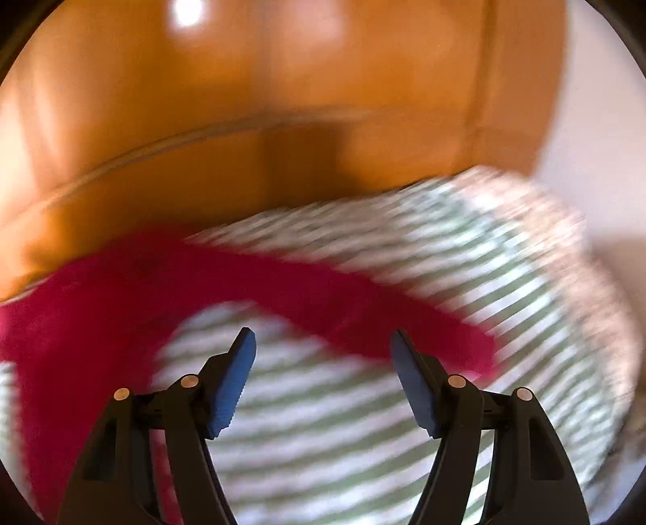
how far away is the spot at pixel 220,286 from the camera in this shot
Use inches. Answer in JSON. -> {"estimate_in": 10.3}
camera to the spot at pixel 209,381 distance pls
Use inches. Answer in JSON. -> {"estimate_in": 2.8}
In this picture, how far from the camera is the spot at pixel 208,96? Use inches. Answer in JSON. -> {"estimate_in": 10.7}
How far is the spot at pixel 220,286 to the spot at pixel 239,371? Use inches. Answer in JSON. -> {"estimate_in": 7.5}
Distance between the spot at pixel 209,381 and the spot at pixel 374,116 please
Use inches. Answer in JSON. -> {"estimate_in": 17.1}
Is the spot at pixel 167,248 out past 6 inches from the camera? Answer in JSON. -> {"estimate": true}
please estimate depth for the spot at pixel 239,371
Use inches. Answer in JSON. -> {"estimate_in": 3.5}
